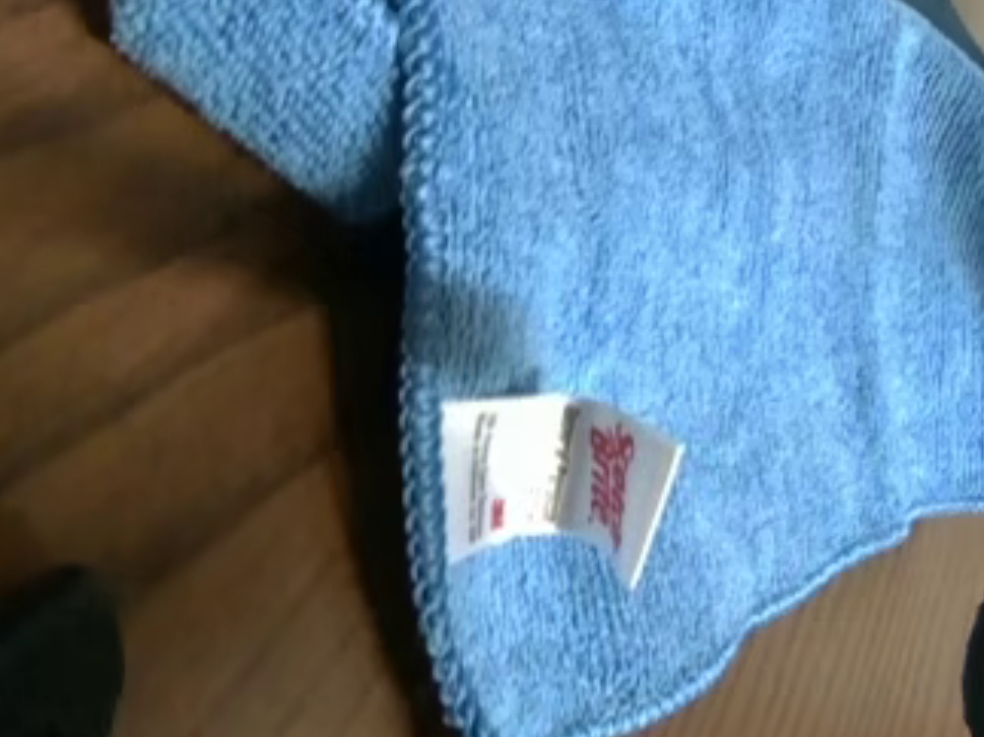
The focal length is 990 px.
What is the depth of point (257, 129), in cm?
12.3
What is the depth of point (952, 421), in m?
0.247
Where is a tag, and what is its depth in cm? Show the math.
Pixel: (555, 476)
Edge pixels: (442, 470), (666, 500)
Size in the image = √((666 - 442)² + (500 - 470)²) = 226 px
Physical size ≈ 3.0 cm
Depth = focal length × physical size / size in the image = 990 × 3.0 / 226 = 13.1 cm
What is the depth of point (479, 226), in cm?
13.1
